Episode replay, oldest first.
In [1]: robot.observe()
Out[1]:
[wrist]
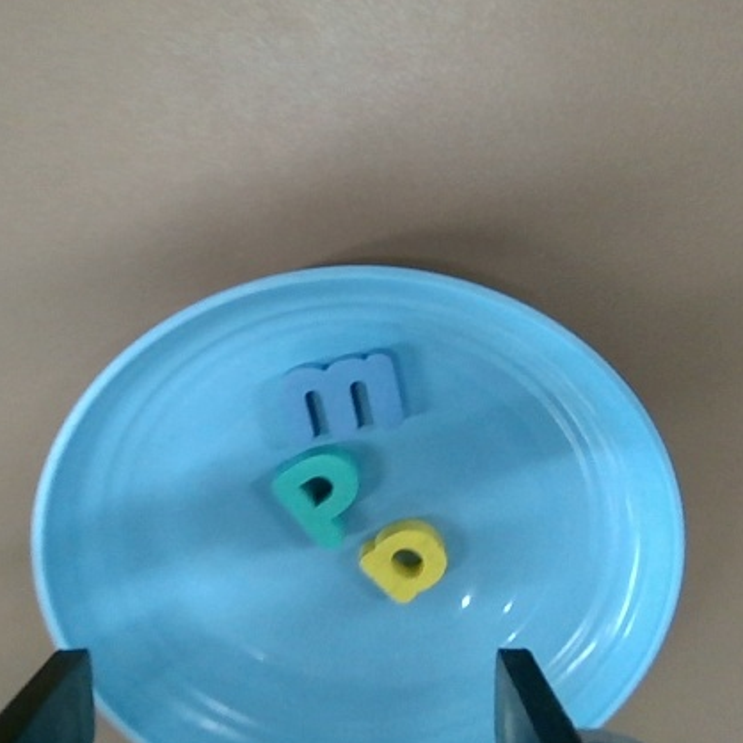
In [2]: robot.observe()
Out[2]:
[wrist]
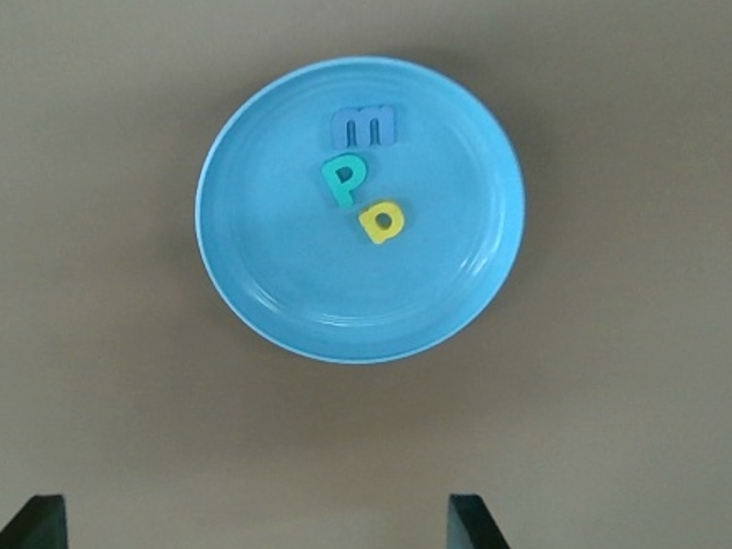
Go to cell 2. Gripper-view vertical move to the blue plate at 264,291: Up
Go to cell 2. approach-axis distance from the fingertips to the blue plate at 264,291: 25.9 centimetres
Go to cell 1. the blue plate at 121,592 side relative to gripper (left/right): Left
